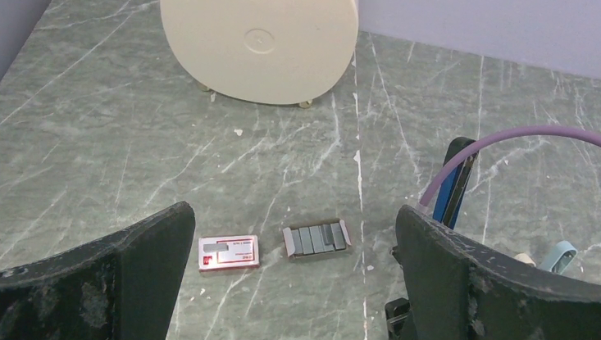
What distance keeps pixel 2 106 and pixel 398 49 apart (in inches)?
24.61

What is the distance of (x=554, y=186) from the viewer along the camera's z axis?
1.884ft

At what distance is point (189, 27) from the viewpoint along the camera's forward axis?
0.412 metres

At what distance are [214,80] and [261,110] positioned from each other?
8.2 centimetres

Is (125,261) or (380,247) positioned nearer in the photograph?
(125,261)

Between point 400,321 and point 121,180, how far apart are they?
1.186 ft

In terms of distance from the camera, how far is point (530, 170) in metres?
0.581

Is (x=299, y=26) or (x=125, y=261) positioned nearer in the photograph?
(x=125, y=261)

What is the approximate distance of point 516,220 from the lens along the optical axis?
527 mm

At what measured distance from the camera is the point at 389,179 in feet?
1.711

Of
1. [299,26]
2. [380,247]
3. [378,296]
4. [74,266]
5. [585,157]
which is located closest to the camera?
[74,266]

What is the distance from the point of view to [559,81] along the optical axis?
715mm

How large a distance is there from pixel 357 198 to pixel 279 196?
0.110 metres

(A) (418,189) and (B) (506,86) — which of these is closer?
(A) (418,189)

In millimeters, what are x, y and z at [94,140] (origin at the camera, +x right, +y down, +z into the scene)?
(-269, -39, 466)

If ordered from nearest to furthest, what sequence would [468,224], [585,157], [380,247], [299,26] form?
[299,26] → [380,247] → [468,224] → [585,157]

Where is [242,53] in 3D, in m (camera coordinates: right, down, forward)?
(-0.072, -0.145, 0.442)

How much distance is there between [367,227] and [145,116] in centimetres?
34.4

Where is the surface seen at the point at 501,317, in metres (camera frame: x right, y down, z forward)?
(0.039, 0.029, 0.068)

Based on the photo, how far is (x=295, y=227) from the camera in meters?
0.452

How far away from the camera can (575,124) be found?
2.162 feet

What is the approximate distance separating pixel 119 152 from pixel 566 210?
67.7cm

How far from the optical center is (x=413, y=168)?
53.8 cm
